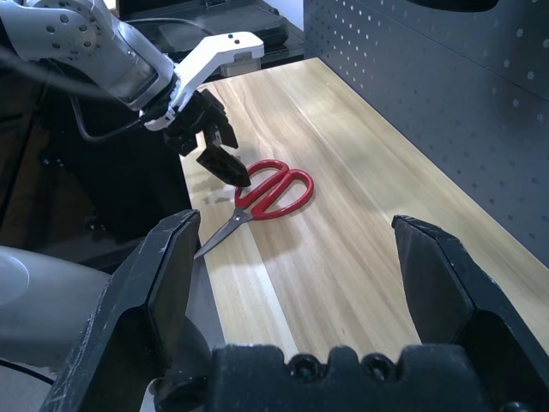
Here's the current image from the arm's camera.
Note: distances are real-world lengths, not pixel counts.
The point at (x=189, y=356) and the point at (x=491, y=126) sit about 0.432 m from each other.
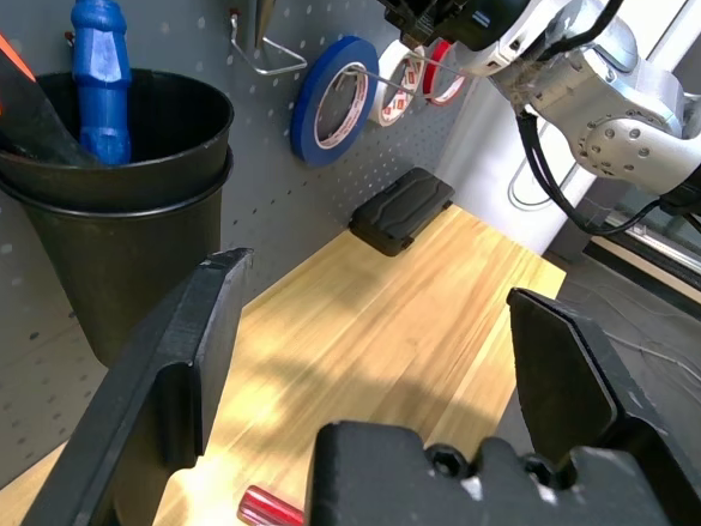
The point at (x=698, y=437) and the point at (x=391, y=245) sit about 1.289 m from each other.
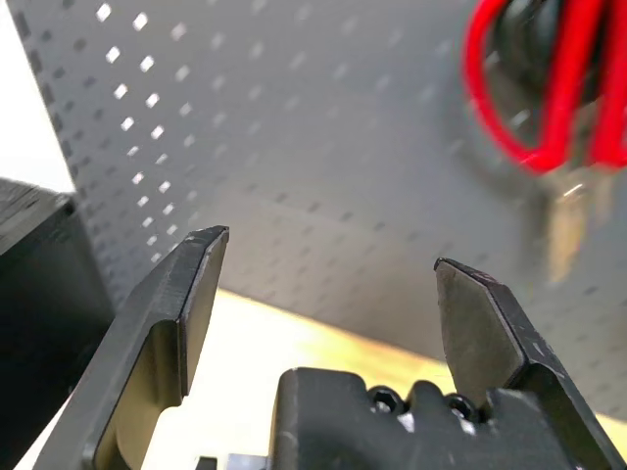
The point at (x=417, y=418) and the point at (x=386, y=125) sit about 0.171 m from each other.
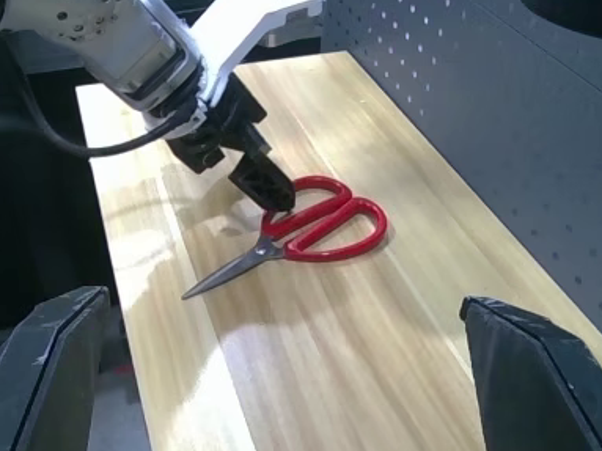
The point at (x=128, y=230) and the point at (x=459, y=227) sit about 0.243 m from each other.
